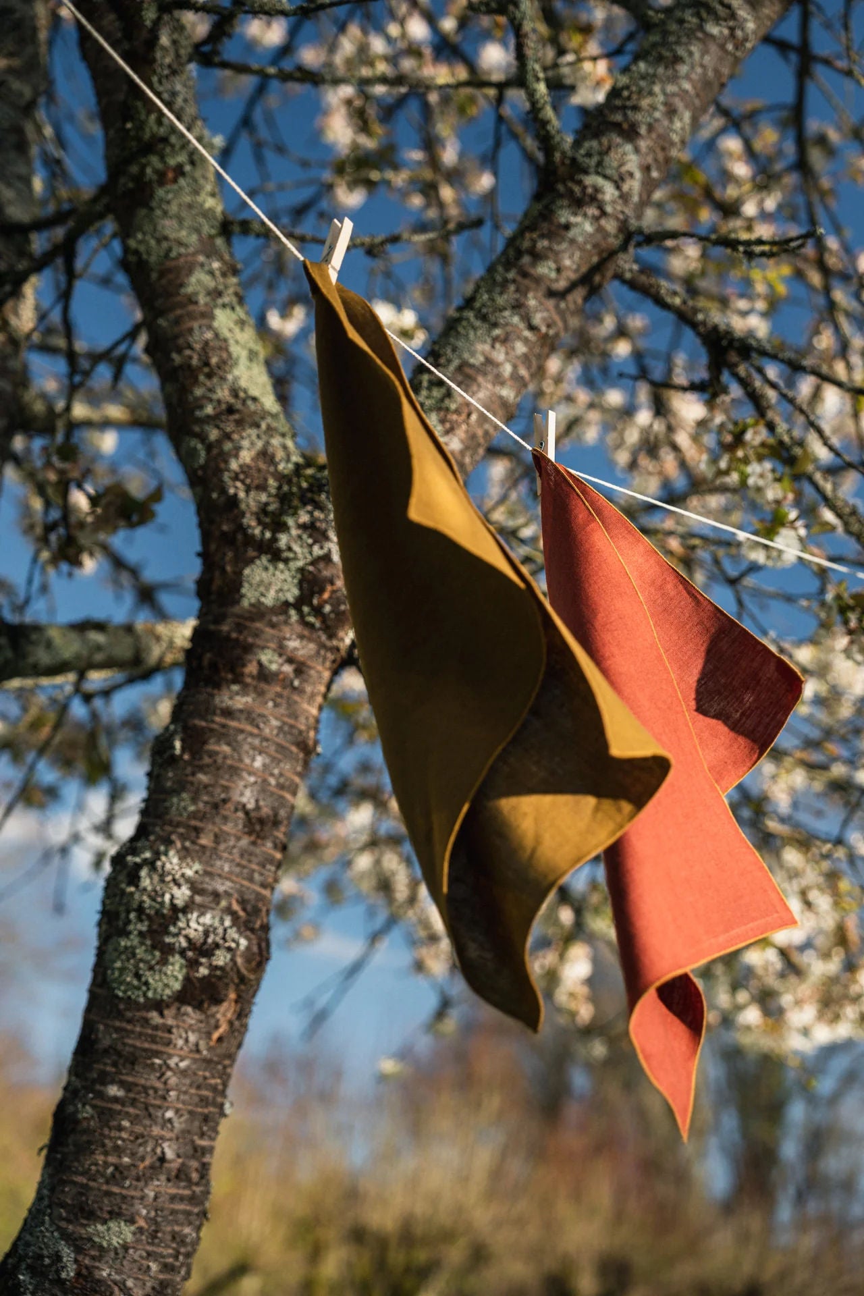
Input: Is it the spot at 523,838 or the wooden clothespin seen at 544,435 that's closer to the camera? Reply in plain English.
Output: The spot at 523,838 is closest.
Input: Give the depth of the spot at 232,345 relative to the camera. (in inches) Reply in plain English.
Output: Depth: 41.6 in.
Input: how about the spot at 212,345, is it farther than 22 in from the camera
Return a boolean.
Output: True
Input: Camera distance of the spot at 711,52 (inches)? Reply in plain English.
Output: Close to 50.6 in.
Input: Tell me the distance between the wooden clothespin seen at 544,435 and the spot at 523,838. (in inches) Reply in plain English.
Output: Looks like 16.1 in.
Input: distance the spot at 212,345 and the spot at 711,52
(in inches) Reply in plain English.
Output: ~25.8 in
